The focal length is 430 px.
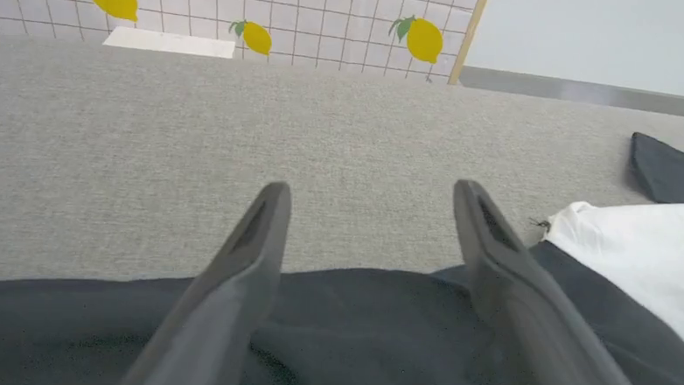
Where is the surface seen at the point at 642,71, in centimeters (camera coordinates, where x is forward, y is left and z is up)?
(118.6, -87.3, 35.1)

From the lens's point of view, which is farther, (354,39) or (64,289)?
(354,39)

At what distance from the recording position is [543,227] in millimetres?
239

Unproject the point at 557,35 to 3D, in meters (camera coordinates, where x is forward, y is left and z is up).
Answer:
(1.086, -0.569, 0.415)

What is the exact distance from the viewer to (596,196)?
0.901ft

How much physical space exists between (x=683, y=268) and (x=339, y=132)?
19.9 centimetres

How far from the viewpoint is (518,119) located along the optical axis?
34.1 centimetres

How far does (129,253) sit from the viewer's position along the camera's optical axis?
0.587 feet

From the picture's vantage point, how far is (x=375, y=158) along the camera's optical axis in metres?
0.262

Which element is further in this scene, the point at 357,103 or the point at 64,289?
the point at 357,103

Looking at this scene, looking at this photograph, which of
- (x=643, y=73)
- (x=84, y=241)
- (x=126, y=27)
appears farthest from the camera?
(x=643, y=73)

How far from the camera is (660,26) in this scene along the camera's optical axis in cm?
108.8

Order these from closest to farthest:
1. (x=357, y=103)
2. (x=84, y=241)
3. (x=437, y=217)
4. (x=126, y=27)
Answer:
1. (x=84, y=241)
2. (x=437, y=217)
3. (x=357, y=103)
4. (x=126, y=27)

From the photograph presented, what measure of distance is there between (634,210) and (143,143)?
271mm

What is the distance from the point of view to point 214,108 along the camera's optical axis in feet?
0.894

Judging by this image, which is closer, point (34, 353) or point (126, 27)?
point (34, 353)

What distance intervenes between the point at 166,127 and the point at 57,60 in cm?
11.4

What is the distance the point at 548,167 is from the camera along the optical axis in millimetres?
291

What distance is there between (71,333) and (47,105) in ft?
0.521

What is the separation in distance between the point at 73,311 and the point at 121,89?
16.8 centimetres

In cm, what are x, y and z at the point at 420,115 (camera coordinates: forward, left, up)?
(31.6, -5.8, 5.7)

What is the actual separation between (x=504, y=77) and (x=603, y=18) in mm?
286

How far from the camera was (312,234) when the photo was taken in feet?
0.670
